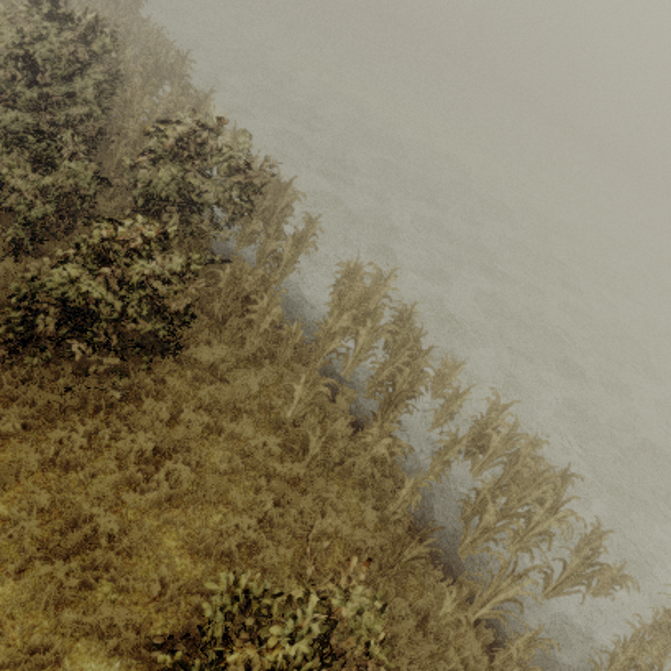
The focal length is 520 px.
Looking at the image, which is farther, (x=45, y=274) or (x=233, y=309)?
(x=233, y=309)

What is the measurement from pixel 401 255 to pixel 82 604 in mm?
13955

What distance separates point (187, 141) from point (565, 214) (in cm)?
2819

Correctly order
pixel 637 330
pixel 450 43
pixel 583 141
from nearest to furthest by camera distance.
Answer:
pixel 637 330
pixel 583 141
pixel 450 43

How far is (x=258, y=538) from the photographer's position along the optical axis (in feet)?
27.3

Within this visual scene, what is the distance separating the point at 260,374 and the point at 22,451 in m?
4.08

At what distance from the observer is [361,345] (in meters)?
11.7

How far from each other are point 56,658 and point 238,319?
241 inches

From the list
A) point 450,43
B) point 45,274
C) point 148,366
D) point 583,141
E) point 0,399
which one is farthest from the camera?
point 450,43

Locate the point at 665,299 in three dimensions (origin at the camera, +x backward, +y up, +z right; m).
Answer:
(-27.55, 2.04, 18.34)

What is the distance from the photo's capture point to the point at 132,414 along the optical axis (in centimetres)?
877

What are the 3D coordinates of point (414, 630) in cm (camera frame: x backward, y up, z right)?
(-783, -417, 116)

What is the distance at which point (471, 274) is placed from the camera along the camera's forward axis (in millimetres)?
19415

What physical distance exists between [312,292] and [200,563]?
7755mm

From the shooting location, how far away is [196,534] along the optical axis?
327 inches

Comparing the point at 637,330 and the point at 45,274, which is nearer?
the point at 45,274

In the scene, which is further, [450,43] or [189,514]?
[450,43]

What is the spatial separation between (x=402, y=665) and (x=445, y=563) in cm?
245

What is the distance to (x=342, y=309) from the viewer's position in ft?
40.4
